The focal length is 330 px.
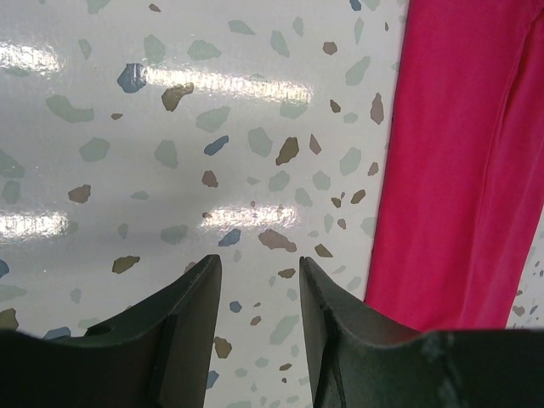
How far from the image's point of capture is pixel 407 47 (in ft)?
0.741

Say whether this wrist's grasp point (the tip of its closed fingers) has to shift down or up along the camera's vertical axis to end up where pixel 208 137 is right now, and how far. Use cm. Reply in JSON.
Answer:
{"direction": "up", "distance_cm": 6.4}

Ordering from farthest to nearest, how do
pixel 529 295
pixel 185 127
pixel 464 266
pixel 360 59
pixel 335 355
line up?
pixel 529 295 > pixel 464 266 > pixel 360 59 > pixel 185 127 > pixel 335 355

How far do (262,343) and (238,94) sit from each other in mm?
171

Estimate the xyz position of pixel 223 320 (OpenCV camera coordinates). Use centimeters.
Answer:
(-3.6, 7.6, 22.1)

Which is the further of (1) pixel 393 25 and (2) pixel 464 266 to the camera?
(2) pixel 464 266

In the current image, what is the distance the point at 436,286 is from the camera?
29.8 centimetres

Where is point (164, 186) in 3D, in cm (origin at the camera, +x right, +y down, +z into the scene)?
(-6.2, -1.1, 18.3)

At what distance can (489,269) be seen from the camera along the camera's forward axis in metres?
0.322

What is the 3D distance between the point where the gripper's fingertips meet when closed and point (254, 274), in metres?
0.077

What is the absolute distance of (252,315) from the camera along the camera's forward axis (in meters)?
0.229

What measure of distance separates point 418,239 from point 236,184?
164 mm

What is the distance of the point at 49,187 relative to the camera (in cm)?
16.0

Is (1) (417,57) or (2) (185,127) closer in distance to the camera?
(2) (185,127)

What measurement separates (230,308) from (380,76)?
18.6cm

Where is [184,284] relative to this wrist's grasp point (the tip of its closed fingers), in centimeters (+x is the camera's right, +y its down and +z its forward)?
(-2.1, 0.0, -4.4)

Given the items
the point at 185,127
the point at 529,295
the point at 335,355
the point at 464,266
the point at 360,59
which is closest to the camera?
the point at 335,355

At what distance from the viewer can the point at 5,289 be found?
163mm

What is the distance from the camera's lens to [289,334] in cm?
24.8

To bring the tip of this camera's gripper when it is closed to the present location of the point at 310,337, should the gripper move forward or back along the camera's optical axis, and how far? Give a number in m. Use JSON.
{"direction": "back", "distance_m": 0.046}

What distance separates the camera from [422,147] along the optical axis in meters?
0.252

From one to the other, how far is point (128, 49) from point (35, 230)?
10.0cm

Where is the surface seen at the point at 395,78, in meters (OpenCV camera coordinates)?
(0.083, -0.090, 0.231)

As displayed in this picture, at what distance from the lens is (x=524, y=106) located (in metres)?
0.288

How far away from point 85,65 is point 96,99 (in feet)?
0.051

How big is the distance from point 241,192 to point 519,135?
10.42 inches
